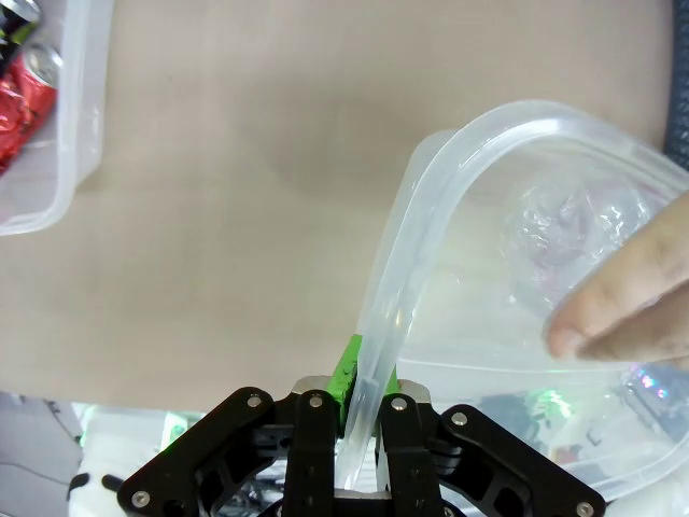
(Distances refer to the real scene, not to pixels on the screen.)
The distance of the point at <151, 419> from the point at <149, 94> is about 45.8cm.
The estimated distance from the point at <403, 92> to the point at <243, 153> is 13.8cm.
Looking at the point at <149, 94> and the point at <286, 260>, the camera sits closer to the point at <149, 94>.
Judging by eye, the point at <361, 100> is 29.3cm from the camera.
The distance of the point at <361, 100> from the point at <286, 260> is about 14.9cm.
The point at <151, 419> sits 50.3cm from the camera.
The point at <334, 164> appears at a camera distance of 31.2cm.
Looking through the camera, the point at <243, 153> is about 29.6cm away.
